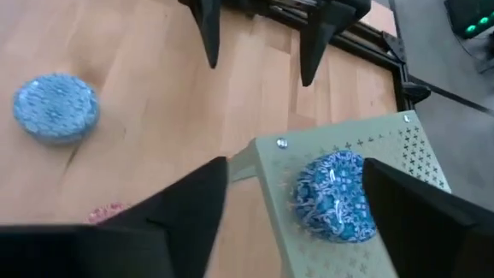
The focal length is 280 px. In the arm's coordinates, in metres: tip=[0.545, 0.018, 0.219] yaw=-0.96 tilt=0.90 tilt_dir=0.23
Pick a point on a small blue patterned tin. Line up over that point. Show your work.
Small blue patterned tin: at (55, 105)
Going straight down, the gripper lands at: (188, 227)
Error right in the image ≈ -0.138 m
Error up in the image ≈ 0.091 m
Image right, in the arm's axes = (cos(yaw), sin(yaw)) = (cos(-0.96), sin(-0.96)) = (0.574, -0.819)
Image up, in the arm's axes = (-sin(yaw), cos(yaw)) = (0.819, 0.574)
Move = error right × image right + error up × image up = -0.138 × (0.574, -0.819) + 0.091 × (0.819, 0.574) = (-0.005, 0.165) m
New position = tip + move = (0.545, 0.018) + (-0.005, 0.165) = (0.540, 0.183) m
Length of the move = √((-0.005)² + 0.165²) = 0.165 m
Lined up already (within 0.02 m)? 0.165 ≥ 0.02, so no
